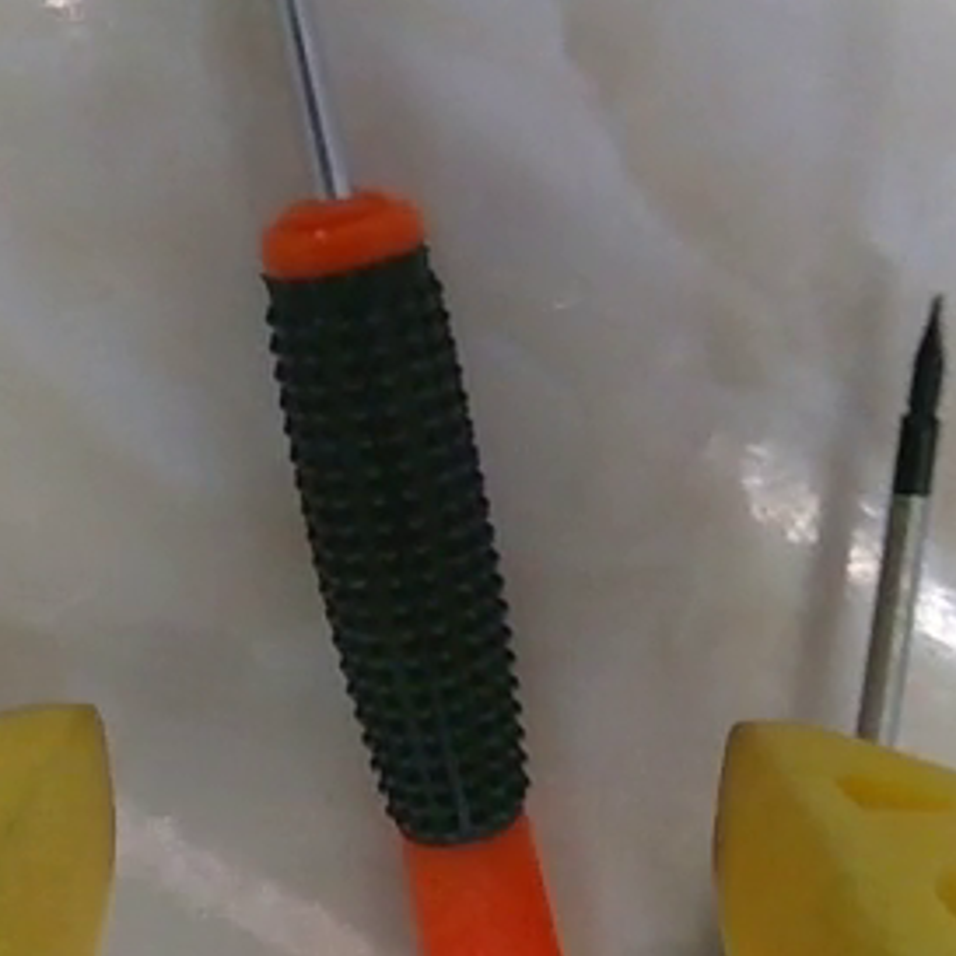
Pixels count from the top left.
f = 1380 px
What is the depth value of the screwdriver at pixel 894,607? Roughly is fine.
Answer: ~112 millimetres
